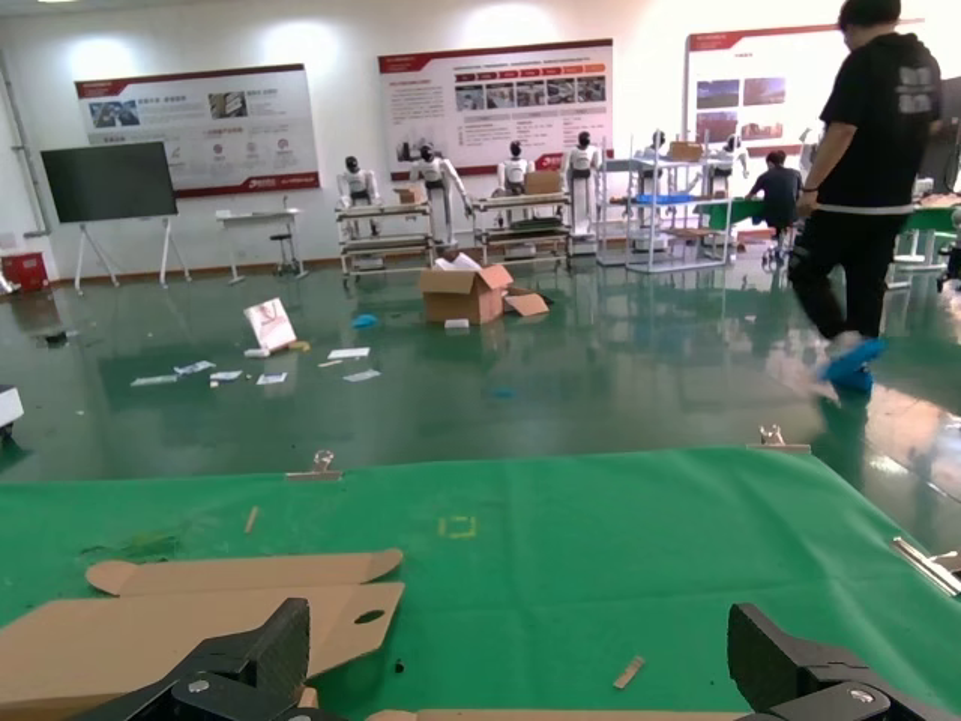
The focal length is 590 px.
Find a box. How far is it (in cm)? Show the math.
Location: (455, 293)
Edge pixels: (424, 298), (504, 294)
Apparent span = √((504 − 424)² + (298 − 294)²) = 80 px
Actual span ≈ 62.3 cm
Distance = focal length × actual span ÷ apparent span = 590 × 62.3 ÷ 80 = 459.5 cm
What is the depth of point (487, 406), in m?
3.223
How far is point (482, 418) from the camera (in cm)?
307.1
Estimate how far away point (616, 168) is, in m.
6.549
